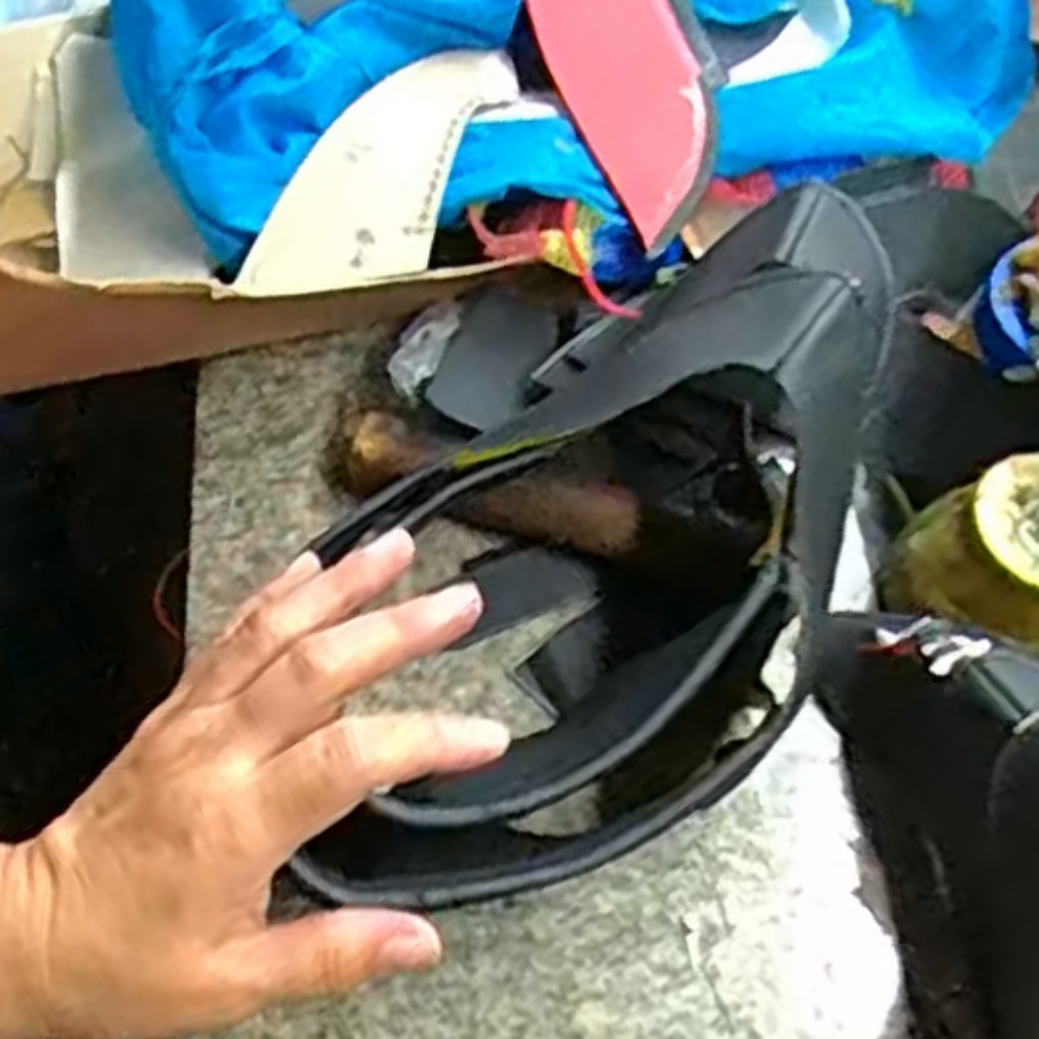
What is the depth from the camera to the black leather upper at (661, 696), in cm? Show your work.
Edge pixels: (289, 871), (891, 334)
Actual size across the line of sight: about 27.7 cm
Size in pixels = sqrt((891 - 289)^2 + (871 - 334)^2) = 807 px
Focal length: about 1270 px
Depth = focal length * actual size / size in pixels = 1270 * 27.7 / 807 = 43.6 cm
